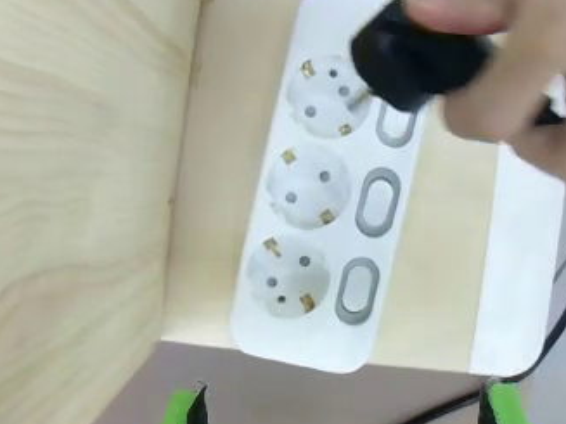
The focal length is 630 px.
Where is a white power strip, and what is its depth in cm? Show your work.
Pixel: (324, 227)
Endpoints: (264, 161), (408, 194)
Span in the image = √((408 - 264)² + (194 - 161)²) = 148 px
True span ≈ 6.8 cm
Depth = focal length · true span / span in the image = 630 · 6.8 / 148 = 28.9 cm
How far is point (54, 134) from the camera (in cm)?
15.3
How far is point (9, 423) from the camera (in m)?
0.139
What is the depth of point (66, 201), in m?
0.168
